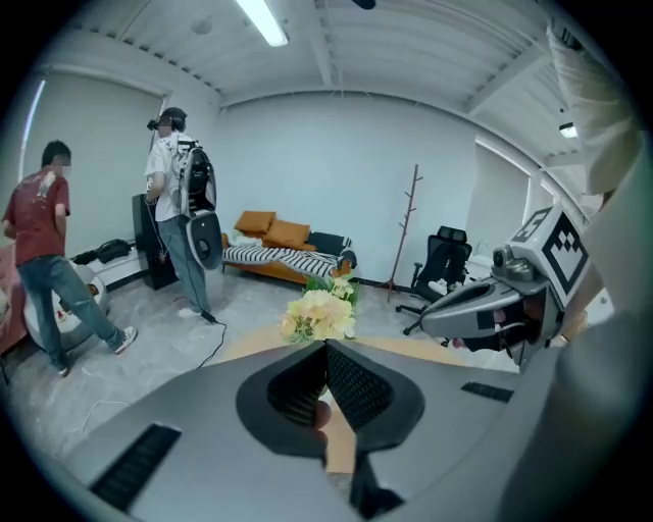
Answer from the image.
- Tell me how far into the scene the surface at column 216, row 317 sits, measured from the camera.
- about 116 centimeters
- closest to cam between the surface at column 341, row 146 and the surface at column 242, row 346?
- the surface at column 242, row 346
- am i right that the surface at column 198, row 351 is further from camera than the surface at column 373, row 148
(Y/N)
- N
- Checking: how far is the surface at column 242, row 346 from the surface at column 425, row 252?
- about 227 centimeters
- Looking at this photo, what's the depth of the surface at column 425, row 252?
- about 192 centimeters
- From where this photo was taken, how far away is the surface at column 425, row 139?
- about 149 centimeters
